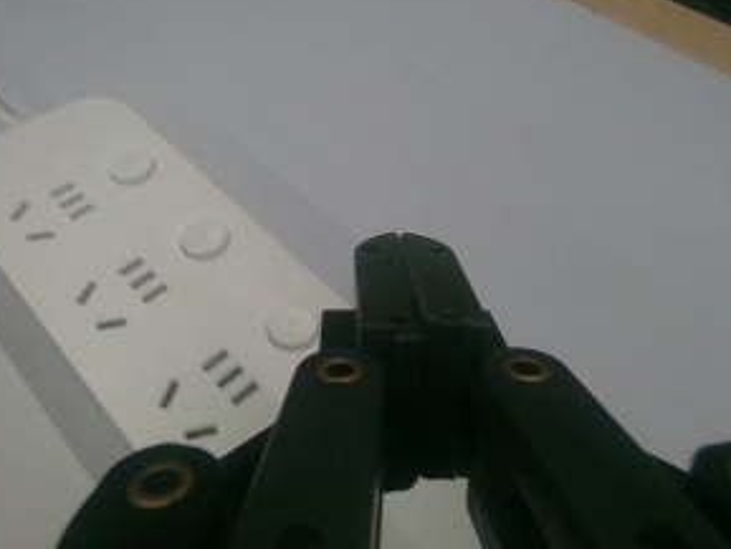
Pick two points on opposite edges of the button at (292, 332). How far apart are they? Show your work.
True size: about 1.4 cm
Edges: (292, 304), (292, 350)
Size in pixels = 350 - 304 = 46 px
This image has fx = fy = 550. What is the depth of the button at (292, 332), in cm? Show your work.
Distance from the camera = focal length * true size / size in pixels = 550 * 1.4 / 46 = 16.7 cm
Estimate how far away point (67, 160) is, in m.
0.190
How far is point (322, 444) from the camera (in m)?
0.058
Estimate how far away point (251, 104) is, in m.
0.262
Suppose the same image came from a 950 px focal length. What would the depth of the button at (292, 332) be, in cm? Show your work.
Distance from the camera = focal length * true size / size in pixels = 950 * 1.4 / 46 = 28.9 cm
